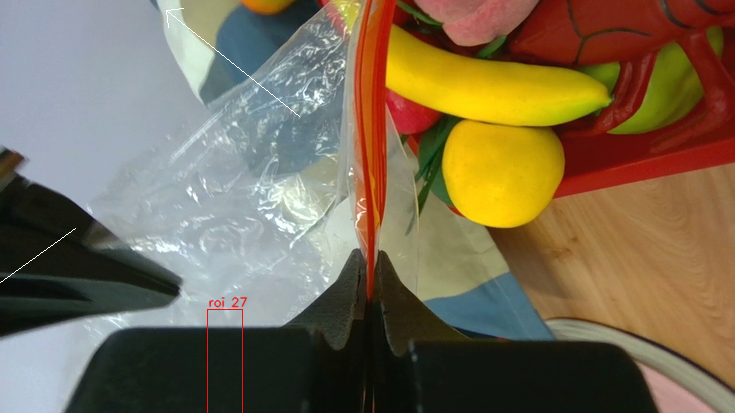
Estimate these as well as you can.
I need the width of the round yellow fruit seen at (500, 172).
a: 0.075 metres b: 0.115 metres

a

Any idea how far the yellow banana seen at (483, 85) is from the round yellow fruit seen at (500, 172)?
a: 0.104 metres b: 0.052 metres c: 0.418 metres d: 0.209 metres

b

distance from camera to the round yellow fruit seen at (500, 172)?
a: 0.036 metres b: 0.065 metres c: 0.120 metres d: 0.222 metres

d

